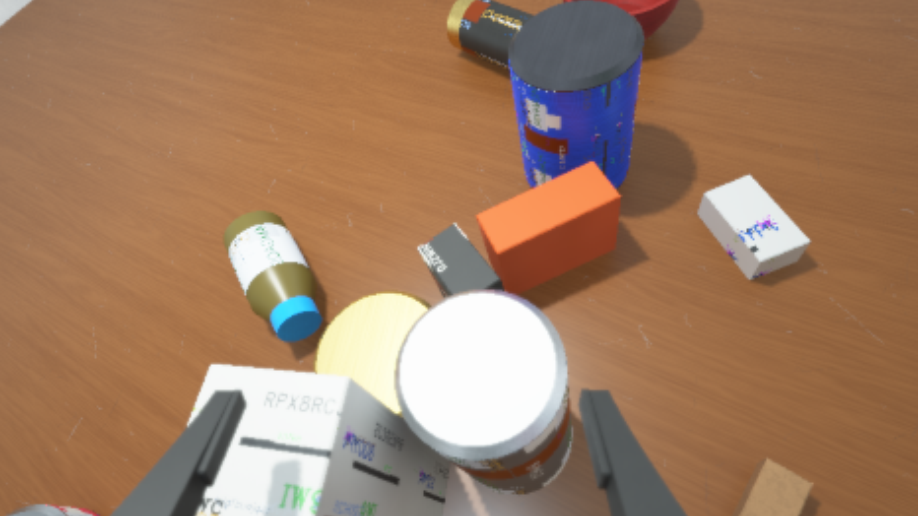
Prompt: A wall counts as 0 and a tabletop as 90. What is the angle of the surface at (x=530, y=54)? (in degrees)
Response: 90 degrees.

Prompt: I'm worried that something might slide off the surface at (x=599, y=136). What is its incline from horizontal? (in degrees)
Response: 90 degrees.

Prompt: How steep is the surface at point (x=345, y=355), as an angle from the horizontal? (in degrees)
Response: 0 degrees.

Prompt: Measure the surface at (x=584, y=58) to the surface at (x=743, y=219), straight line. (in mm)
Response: 134 millimetres.

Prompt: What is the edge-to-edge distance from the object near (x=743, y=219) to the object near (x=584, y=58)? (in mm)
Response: 52 millimetres.

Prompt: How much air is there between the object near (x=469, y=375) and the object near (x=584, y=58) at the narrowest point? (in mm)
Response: 126 millimetres.

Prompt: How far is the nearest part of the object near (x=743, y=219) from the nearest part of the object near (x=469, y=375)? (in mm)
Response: 135 millimetres.

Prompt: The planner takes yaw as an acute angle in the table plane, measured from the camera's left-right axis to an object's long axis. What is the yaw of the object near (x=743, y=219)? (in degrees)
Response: 71 degrees.

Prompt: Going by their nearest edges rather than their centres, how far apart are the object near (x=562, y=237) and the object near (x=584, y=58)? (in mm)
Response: 8 millimetres.

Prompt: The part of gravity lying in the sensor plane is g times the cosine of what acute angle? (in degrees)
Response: 57 degrees.

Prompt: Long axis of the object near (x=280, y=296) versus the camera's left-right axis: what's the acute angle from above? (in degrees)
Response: 58 degrees.

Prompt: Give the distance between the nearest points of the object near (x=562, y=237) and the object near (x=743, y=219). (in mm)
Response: 58 millimetres.

